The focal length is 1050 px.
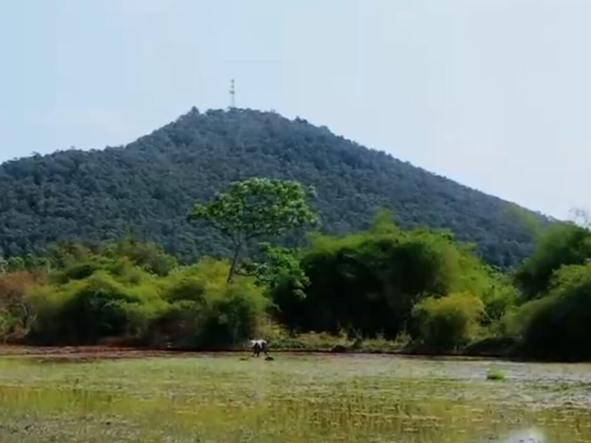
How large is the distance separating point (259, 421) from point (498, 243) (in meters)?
59.7

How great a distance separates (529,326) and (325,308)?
1125 cm

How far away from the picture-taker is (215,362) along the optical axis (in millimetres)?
28688

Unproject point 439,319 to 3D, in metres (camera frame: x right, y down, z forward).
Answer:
(4.65, 3.16, 34.07)

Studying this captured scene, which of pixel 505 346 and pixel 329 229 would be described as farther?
pixel 329 229

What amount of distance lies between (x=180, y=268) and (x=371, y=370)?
92.4 feet

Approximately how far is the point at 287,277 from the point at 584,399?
25.1 metres

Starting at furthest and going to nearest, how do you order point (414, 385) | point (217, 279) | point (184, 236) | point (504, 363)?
point (184, 236) > point (217, 279) > point (504, 363) > point (414, 385)

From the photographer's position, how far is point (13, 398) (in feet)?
56.4

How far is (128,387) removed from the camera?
762 inches

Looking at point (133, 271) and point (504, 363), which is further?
point (133, 271)

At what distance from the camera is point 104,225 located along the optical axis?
246 feet

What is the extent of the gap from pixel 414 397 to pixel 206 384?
4.59 meters

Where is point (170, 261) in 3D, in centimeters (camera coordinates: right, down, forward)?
(-658, 212, 5479)

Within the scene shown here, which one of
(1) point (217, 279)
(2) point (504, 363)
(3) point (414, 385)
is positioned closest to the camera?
(3) point (414, 385)

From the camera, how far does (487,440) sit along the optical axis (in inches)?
461

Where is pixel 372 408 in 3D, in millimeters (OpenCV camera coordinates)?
(1134, 2747, 15428)

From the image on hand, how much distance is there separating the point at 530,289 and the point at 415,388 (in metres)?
17.5

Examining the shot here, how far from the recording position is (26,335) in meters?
43.5

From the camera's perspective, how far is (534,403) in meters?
16.0

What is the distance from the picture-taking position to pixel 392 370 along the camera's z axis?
24.8m

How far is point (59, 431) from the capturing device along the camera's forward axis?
12660mm

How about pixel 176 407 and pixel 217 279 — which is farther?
pixel 217 279
